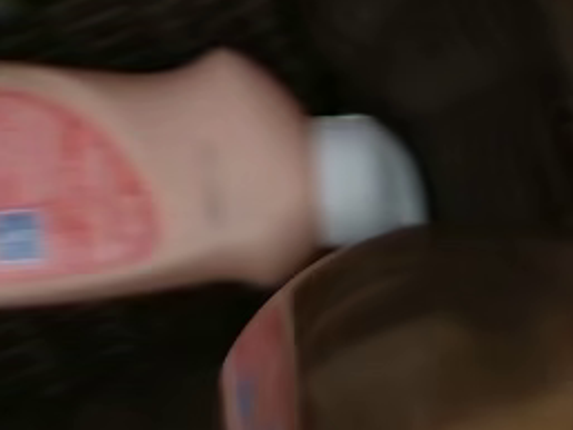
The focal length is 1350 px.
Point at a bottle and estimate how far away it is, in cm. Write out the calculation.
Position in the image: (25, 183)
Opposite edges: (138, 75), (147, 291)
Apparent span = √((147 - 138)² + (291 - 75)²) = 216 px
True span ≈ 4.5 cm
Distance from the camera = focal length · true span / apparent span = 1350 · 4.5 / 216 = 28.1 cm
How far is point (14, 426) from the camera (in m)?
0.31
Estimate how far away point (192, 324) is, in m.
0.31
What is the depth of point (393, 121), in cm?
28.3
